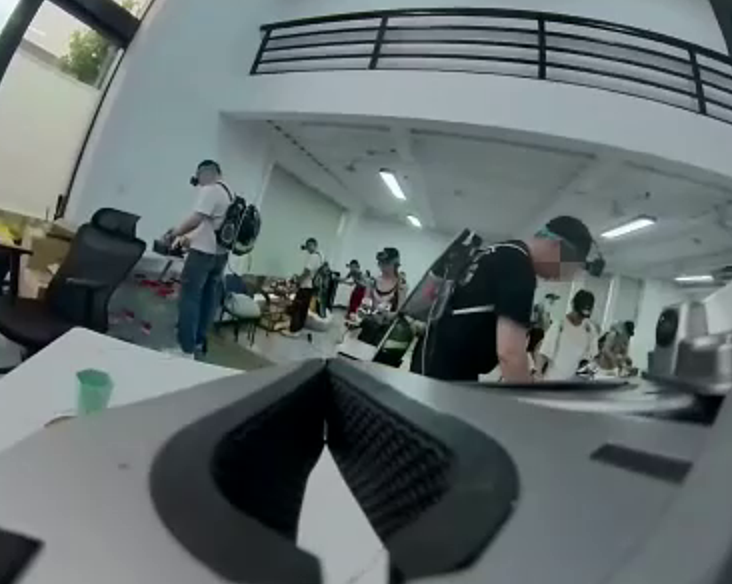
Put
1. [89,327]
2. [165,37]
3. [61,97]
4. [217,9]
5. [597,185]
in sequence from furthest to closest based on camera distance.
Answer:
[597,185], [217,9], [165,37], [61,97], [89,327]

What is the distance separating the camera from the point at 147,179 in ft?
7.34

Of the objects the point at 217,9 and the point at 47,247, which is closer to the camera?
the point at 47,247

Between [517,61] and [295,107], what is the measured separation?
2.04m

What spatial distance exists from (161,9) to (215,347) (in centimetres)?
339.1

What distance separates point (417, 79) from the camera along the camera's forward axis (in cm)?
203.3

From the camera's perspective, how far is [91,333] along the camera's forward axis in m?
0.68

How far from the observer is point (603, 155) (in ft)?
6.37

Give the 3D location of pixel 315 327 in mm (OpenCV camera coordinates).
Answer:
(-867, 620, 5253)

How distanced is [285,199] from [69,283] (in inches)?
153.30

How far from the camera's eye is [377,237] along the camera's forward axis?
5.23 metres

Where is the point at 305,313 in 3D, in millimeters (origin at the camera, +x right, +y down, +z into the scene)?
(-999, 366, 5008)

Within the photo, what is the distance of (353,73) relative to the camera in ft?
7.12

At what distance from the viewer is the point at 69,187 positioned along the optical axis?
175.8cm

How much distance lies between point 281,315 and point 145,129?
3457 millimetres

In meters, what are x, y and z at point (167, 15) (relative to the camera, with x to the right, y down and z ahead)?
(-1.810, -2.470, 1.624)

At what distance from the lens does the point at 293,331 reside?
4934mm

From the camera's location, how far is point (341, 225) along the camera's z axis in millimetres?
5851

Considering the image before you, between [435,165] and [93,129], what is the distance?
151.16 inches

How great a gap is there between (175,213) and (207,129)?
992 millimetres

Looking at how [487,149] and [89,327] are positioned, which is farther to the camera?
[487,149]

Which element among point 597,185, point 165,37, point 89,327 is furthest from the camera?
point 597,185
